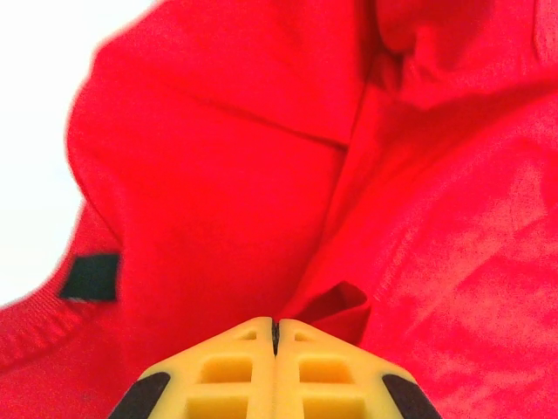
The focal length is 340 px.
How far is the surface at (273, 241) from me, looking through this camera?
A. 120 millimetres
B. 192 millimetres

A.

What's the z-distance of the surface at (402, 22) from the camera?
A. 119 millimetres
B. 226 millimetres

A.

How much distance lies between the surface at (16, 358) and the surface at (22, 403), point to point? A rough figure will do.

14 millimetres

